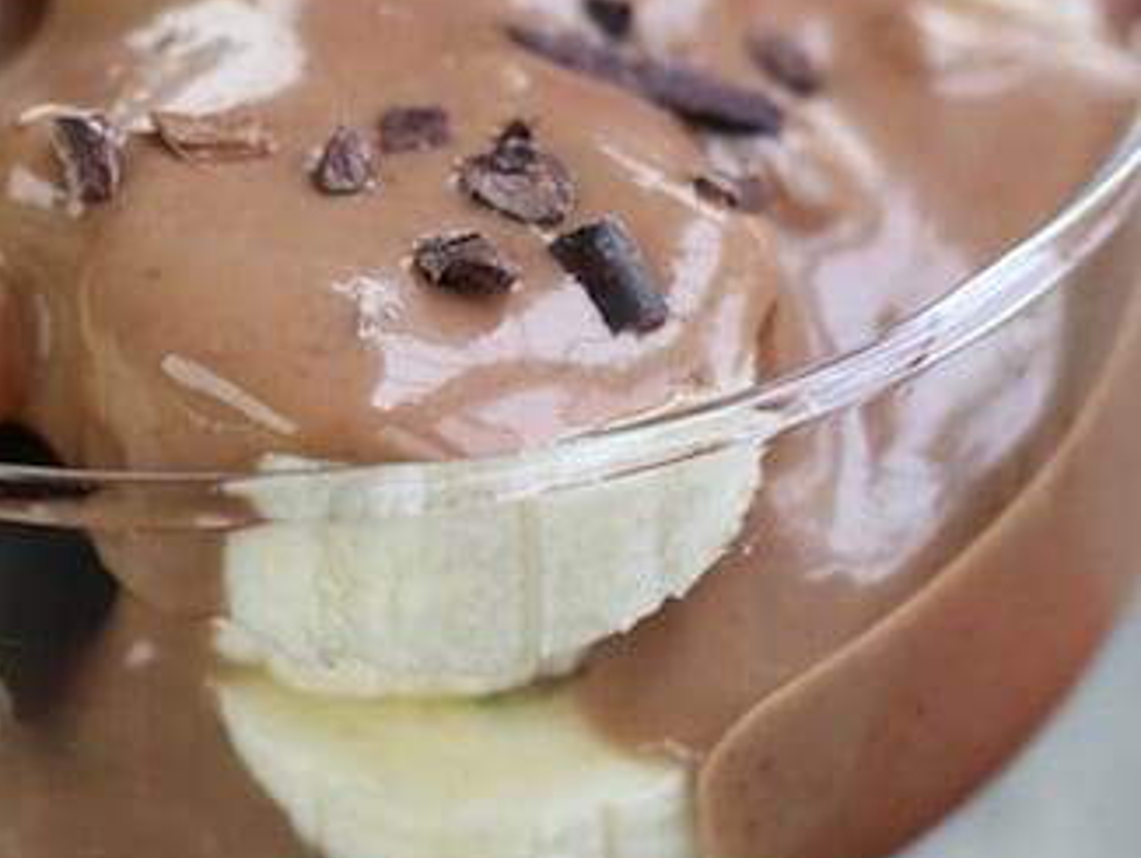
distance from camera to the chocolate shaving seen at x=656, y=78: 28 cm
